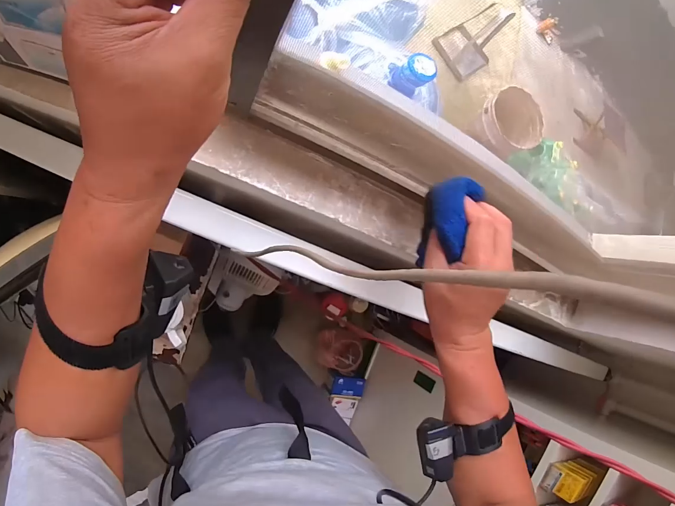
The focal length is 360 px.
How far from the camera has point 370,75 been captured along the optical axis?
620mm

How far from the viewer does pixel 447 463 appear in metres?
0.32

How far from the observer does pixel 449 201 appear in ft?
1.05

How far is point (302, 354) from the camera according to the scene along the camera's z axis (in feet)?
4.54

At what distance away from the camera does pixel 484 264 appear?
29.3cm

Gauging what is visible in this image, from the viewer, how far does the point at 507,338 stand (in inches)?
25.78

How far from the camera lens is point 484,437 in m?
0.31

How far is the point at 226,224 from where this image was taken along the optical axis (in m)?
0.46

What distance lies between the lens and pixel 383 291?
1.684 ft
